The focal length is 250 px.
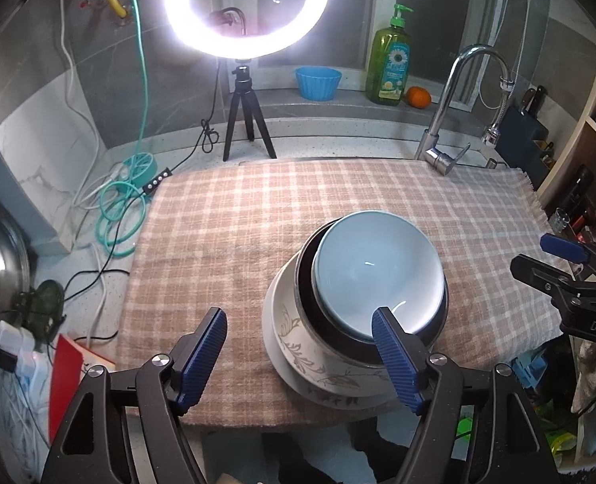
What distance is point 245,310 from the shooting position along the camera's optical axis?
28.7 cm

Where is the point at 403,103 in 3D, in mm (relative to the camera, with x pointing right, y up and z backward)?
(290, 384, -553)

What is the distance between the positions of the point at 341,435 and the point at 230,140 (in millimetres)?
1106

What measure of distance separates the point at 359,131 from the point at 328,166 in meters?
0.20

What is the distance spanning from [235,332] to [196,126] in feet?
1.61

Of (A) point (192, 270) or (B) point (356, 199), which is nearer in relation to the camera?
(A) point (192, 270)

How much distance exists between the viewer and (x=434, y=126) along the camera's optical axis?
408 mm

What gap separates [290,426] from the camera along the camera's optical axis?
0.693 ft

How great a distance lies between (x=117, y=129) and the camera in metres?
0.46

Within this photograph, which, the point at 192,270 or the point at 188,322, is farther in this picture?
the point at 192,270

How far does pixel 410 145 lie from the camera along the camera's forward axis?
57.5 cm

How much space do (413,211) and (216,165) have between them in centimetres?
40.8

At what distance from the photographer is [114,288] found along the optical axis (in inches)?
12.55

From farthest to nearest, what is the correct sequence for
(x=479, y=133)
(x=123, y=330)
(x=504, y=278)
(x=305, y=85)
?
(x=479, y=133)
(x=305, y=85)
(x=504, y=278)
(x=123, y=330)

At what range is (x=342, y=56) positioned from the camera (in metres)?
0.52

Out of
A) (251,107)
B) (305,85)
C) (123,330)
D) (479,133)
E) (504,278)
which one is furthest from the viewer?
(479,133)

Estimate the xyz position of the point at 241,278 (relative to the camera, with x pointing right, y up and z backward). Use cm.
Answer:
(-7.4, -4.7, -31.1)

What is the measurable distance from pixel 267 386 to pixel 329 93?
0.59 m

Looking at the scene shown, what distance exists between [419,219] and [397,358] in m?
0.35

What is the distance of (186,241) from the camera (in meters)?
0.34

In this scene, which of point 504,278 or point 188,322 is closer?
point 188,322

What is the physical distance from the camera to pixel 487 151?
0.58m

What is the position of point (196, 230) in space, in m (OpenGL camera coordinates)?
(-0.154, 0.018, -0.352)
